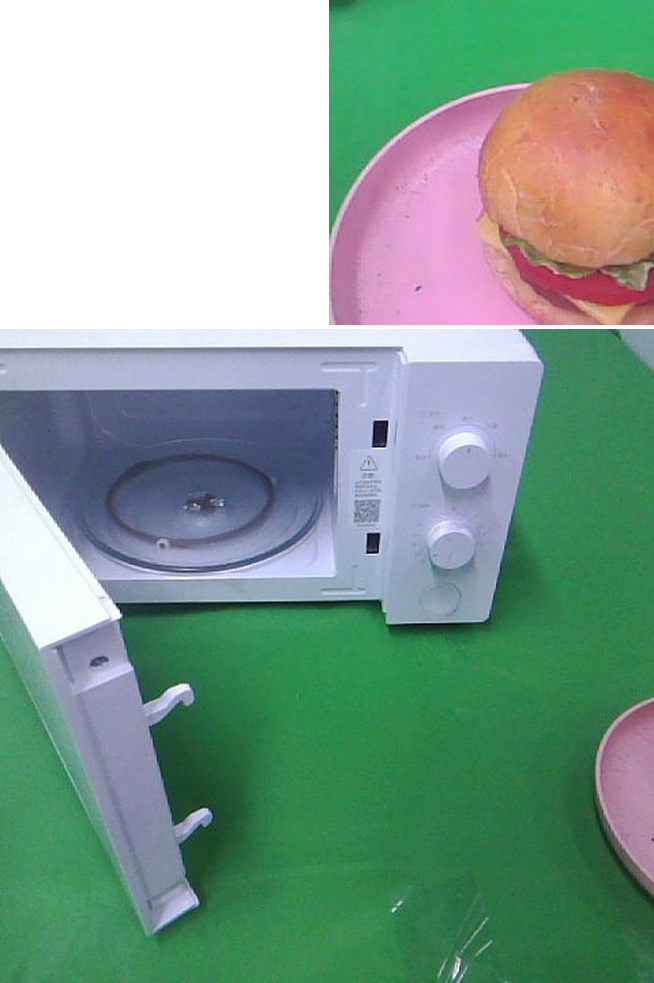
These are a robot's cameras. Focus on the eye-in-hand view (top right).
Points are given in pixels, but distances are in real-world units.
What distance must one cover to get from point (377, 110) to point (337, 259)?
111 mm

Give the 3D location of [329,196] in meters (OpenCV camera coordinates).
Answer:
(-0.092, 0.019, 0.445)

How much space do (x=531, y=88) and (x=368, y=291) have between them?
0.136 metres

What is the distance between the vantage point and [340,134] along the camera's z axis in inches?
18.50

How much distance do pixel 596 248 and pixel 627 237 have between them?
0.046 ft

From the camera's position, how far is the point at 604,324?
0.353 meters

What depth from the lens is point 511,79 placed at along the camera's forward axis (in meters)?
0.484

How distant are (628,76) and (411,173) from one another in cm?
14.6

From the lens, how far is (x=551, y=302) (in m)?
0.375

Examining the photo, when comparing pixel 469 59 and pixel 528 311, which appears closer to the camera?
pixel 528 311

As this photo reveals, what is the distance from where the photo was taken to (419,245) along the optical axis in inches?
16.60

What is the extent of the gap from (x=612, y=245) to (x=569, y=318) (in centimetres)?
5.6

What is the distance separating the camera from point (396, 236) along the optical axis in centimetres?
42.5

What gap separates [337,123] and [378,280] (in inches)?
4.44

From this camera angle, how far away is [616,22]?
0.507m

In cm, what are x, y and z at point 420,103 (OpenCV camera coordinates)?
(-4.4, -3.6, 47.9)

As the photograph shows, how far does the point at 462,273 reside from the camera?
16.18 inches

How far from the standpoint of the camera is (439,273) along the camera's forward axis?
412mm

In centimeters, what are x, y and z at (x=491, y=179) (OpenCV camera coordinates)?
(0.0, 0.8, 35.5)
